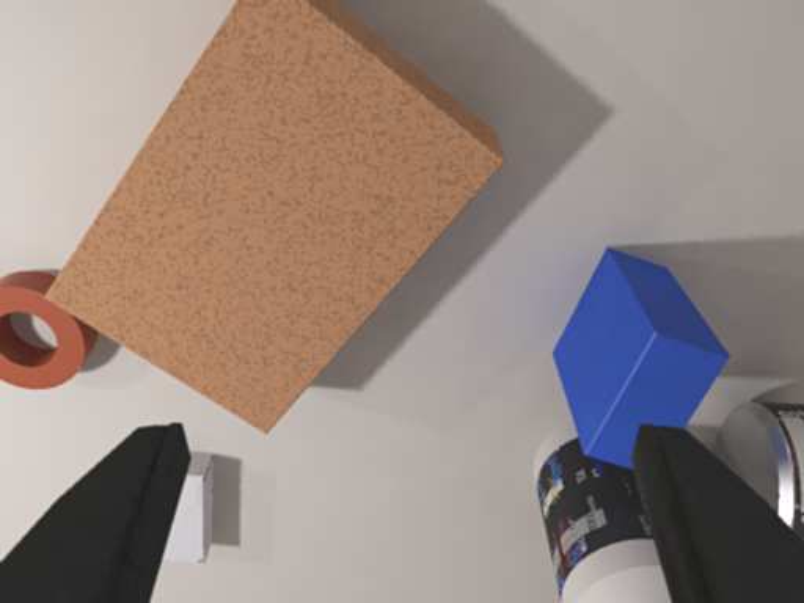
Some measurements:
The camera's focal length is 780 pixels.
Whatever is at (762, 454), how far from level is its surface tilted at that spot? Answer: 90°
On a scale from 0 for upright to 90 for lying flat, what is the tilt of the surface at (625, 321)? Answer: 0°
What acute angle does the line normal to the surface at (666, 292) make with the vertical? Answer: 90°
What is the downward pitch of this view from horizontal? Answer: 63°
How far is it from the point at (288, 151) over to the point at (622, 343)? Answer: 162 millimetres
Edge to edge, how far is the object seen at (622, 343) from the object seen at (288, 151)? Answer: 80 millimetres
